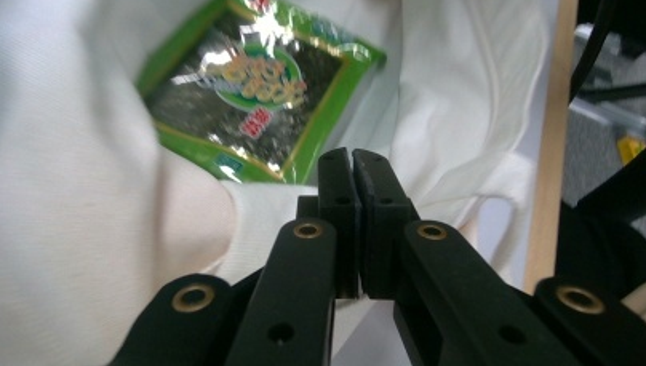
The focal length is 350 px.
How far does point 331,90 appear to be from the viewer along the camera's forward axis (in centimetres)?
19.9

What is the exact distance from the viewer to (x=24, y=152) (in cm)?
9.7

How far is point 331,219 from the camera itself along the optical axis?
85 mm

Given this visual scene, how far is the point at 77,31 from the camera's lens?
11.0 cm

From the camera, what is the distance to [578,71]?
299mm

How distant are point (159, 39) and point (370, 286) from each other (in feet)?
0.548

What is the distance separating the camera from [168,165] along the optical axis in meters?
0.129

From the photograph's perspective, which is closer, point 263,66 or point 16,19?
point 16,19

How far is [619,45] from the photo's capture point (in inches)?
56.15

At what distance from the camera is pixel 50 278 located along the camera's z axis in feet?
0.302

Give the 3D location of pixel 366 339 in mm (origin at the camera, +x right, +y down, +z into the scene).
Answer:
(21, 76, 167)

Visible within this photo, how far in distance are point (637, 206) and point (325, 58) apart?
0.431 metres

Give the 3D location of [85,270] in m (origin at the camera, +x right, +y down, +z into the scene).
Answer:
(-0.066, 0.025, 0.096)

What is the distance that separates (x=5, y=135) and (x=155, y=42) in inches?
3.96

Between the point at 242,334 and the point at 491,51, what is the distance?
19.0 cm

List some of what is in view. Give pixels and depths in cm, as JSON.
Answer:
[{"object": "packet", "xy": [255, 95], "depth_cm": 19.1}]

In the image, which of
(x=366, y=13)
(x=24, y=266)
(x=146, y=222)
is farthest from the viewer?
(x=366, y=13)

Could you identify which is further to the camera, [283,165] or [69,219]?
[283,165]
